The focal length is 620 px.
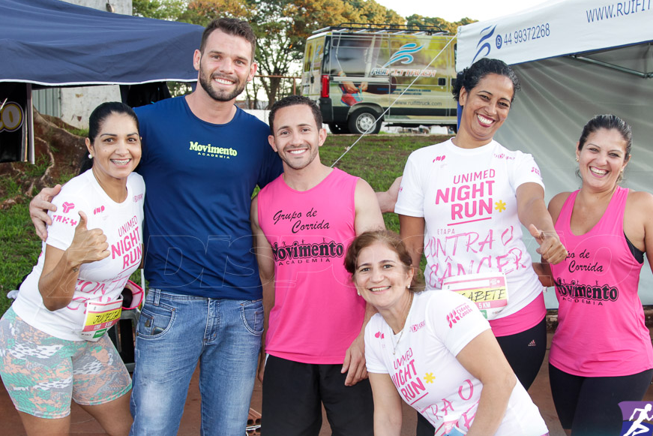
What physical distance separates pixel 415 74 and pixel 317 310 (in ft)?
37.7

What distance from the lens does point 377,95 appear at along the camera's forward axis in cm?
1298

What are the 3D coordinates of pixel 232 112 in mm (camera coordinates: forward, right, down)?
(2458, -371, -416)

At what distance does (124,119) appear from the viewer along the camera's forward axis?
224 cm

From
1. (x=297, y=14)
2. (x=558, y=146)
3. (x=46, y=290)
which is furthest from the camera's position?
(x=297, y=14)

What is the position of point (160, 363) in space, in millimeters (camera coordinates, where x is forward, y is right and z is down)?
(2264, -608, 534)

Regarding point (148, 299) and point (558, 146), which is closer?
point (148, 299)

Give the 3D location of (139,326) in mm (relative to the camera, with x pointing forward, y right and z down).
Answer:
(2314, -699, 404)

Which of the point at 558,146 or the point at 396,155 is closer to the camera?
the point at 558,146

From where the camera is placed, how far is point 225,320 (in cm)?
233

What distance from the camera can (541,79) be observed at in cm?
468

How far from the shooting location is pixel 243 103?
23.0m

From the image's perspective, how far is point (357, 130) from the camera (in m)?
13.0

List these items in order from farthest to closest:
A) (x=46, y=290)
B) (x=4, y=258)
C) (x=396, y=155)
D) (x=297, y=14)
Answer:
(x=297, y=14), (x=396, y=155), (x=4, y=258), (x=46, y=290)

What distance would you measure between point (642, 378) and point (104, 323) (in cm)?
196

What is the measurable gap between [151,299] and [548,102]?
3.59 meters

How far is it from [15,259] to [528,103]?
5.51m

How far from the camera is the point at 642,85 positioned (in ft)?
15.9

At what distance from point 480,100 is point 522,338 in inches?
35.4

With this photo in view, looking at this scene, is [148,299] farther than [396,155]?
No

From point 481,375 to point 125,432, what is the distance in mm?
1465

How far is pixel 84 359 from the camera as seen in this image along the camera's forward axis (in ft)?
7.75

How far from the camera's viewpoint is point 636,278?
87.6 inches
